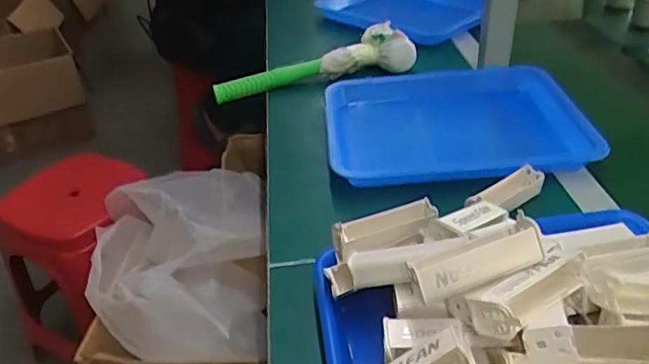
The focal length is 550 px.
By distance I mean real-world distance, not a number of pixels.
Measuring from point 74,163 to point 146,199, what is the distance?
0.313 metres

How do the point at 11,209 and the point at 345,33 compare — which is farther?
the point at 345,33

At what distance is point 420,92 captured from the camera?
2.737ft

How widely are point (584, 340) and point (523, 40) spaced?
0.808m

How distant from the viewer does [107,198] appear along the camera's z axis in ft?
3.551

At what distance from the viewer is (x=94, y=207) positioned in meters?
1.132

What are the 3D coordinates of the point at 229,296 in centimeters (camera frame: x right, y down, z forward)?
(-18.0, 21.7, 104.9)

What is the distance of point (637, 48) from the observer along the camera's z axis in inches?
41.73

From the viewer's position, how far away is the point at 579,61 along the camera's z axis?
104.8cm

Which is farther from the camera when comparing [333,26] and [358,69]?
[333,26]

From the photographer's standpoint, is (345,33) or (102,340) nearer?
(102,340)

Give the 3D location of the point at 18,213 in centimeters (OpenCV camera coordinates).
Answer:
(-62.9, 6.4, 113.6)

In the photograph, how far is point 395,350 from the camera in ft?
1.362

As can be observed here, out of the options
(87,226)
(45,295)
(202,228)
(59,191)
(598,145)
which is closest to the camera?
(598,145)

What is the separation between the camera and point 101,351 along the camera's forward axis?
0.903m

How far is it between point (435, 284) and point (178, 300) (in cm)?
60.2

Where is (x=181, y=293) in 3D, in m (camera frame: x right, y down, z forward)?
(-0.236, 0.184, 0.909)

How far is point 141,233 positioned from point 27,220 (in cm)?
24.6

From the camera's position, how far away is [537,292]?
42.7cm

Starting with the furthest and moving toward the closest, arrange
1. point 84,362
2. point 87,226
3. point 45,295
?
point 45,295 > point 87,226 > point 84,362

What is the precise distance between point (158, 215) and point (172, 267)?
0.189m

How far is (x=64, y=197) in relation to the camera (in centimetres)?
120.1

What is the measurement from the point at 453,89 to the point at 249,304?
0.539 m
